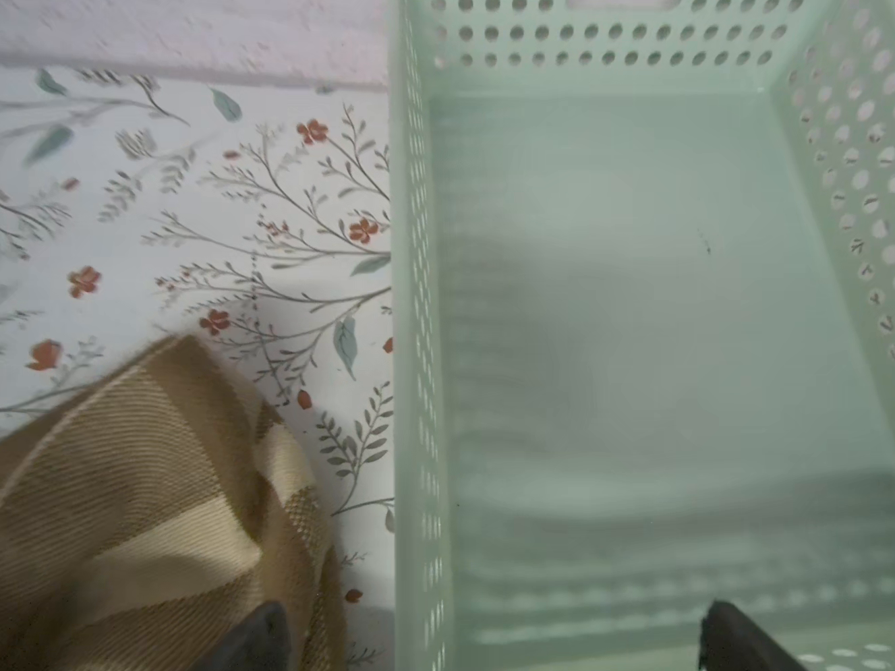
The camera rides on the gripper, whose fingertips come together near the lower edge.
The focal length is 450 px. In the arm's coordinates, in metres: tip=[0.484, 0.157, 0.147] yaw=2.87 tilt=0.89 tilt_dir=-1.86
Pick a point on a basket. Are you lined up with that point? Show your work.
Basket: at (748, 382)
Spot straight below the gripper: (492, 612)
Gap right in the image ~ 0.135 m
Gap up in the image ~ 0.105 m
Image right, in the arm's axes = (cos(yaw), sin(yaw)) = (cos(2.87), sin(2.87)) = (-0.963, 0.268)
Image up, in the arm's axes = (-sin(yaw), cos(yaw)) = (-0.268, -0.963)
Move = gap right * image right + gap up * image up = 0.135 * (-0.963, 0.268) + 0.105 * (-0.268, -0.963) = (-0.158, -0.065) m
Goal = tip + move = (0.484, 0.157) + (-0.158, -0.065) = (0.326, 0.092) m
Distance to move = sqrt((-0.158)**2 + (-0.065)**2) = 0.171 m
Lined up (within 0.02 m)? 0.171 >= 0.02, so no
